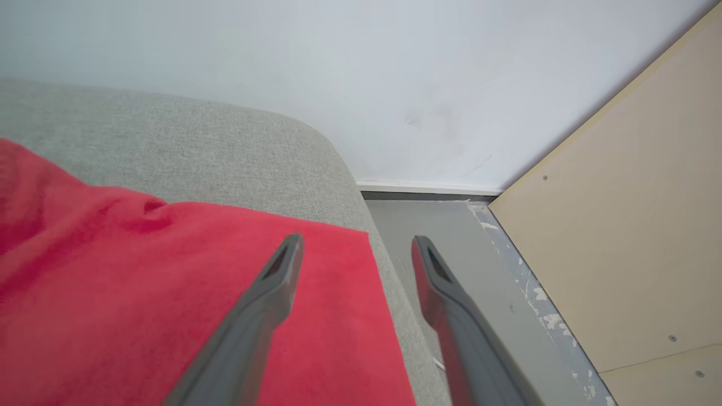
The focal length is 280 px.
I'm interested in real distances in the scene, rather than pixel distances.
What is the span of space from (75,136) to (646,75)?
0.988 metres

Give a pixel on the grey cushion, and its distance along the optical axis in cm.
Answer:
[225, 141], 26.0 cm

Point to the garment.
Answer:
[141, 282]

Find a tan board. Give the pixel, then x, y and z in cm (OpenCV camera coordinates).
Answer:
(620, 225), at (63.5, 5.9, 65.6)

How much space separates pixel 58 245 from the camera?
0.145 m

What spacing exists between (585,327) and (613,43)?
683 millimetres

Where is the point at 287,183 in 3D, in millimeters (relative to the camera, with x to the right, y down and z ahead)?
(-67, -17, 259)

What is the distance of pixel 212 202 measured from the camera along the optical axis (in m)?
0.212

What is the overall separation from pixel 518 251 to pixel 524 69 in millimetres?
574

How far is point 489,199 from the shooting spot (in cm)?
97.2

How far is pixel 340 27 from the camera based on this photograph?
14.60 inches

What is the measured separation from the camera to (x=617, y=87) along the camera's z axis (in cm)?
63.6

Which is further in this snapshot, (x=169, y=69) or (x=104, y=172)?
(x=169, y=69)

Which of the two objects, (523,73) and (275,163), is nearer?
(275,163)

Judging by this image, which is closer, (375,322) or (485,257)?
(375,322)

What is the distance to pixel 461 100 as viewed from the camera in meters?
0.545

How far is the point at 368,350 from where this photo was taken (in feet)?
0.562

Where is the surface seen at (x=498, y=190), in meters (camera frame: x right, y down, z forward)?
(0.462, -0.035, 0.922)

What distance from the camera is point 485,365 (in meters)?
0.062

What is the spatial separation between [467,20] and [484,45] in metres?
0.064
